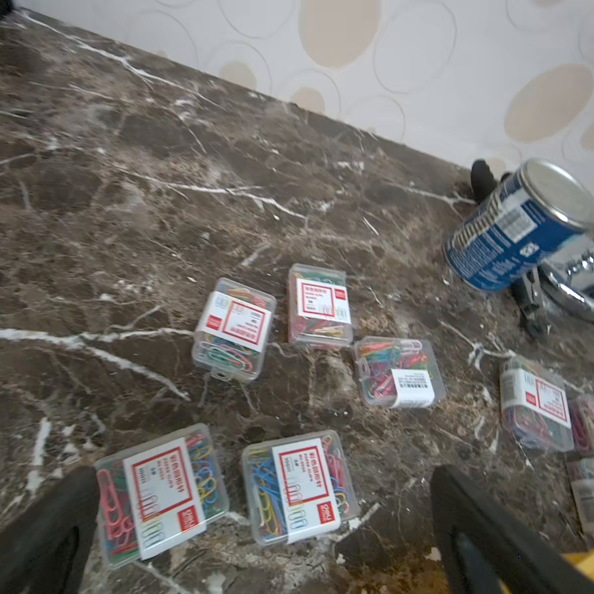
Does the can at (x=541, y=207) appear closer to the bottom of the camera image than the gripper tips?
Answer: nope
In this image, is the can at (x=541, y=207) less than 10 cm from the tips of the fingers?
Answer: nope
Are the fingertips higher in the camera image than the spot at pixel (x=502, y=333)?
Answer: nope
